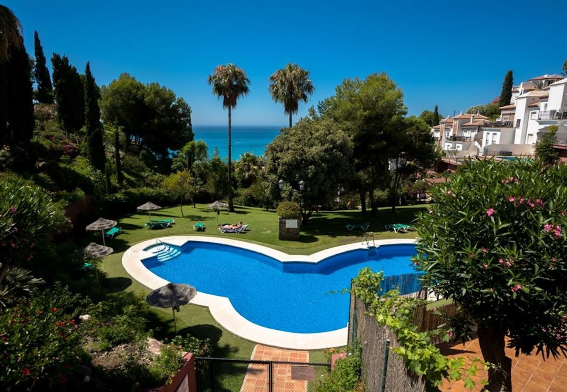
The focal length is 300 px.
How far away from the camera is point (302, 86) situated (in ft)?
88.5

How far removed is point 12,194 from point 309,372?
26.0 ft

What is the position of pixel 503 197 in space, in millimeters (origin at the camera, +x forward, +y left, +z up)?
(4645, -3350, -30)

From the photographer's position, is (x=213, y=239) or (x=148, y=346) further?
(x=213, y=239)

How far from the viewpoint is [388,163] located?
80.8 ft

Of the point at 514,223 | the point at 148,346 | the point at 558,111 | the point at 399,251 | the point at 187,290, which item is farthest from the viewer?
the point at 558,111

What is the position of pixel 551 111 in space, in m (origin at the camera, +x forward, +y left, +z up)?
(40.94, -36.10, 11.35)

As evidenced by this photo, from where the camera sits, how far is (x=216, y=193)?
3184 cm

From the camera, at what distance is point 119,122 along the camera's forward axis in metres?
40.9

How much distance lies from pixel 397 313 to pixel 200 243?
16101mm

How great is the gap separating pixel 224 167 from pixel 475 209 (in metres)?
30.0

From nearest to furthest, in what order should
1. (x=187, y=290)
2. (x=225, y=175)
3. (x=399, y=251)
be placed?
(x=187, y=290), (x=399, y=251), (x=225, y=175)

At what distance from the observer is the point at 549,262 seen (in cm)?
428

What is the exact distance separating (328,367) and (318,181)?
1373cm

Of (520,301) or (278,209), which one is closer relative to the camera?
(520,301)

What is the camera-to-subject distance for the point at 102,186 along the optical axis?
81.0 ft

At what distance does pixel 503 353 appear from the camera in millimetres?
5414

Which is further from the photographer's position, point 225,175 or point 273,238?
point 225,175

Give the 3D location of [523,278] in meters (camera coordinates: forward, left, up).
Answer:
(4.40, -3.47, -1.19)

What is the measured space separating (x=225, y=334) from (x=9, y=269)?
20.2ft

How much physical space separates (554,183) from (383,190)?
1053 inches

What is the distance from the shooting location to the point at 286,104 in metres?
27.1

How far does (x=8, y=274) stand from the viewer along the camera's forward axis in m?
7.61
